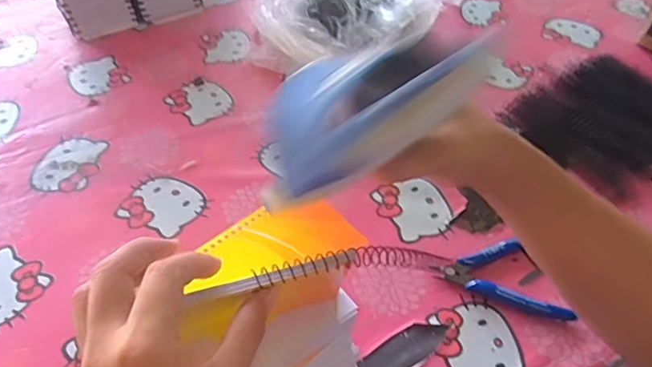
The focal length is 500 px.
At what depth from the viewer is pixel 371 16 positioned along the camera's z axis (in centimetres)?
67.1

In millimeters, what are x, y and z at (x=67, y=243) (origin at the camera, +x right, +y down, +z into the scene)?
(-256, 59, 488)

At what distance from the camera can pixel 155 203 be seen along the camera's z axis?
20.61 inches

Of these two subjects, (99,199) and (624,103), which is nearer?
(99,199)

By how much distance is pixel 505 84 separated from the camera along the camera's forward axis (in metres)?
0.673

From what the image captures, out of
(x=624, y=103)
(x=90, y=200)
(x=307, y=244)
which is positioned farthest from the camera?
(x=624, y=103)

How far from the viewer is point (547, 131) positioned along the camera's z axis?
1.963 ft

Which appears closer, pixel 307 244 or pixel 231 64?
pixel 307 244

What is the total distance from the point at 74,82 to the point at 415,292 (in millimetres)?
511

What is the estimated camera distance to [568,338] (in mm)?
438

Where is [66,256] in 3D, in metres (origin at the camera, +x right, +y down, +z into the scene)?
(-0.252, 0.070, 0.479)

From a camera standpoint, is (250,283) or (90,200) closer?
(250,283)

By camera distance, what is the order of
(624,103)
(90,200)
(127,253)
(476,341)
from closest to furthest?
1. (127,253)
2. (476,341)
3. (90,200)
4. (624,103)

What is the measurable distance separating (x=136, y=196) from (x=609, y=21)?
2.448 feet

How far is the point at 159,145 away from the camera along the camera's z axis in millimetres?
576

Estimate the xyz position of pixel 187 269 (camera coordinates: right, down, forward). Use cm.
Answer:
(-6.9, 4.2, 24.7)

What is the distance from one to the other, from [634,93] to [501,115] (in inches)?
6.97

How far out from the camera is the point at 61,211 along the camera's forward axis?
0.514 m

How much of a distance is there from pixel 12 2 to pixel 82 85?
0.272m

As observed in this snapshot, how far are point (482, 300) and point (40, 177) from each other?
476 mm

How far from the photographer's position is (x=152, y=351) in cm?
21.2

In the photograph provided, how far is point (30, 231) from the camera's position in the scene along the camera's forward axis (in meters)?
0.497

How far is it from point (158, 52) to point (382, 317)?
0.491 meters
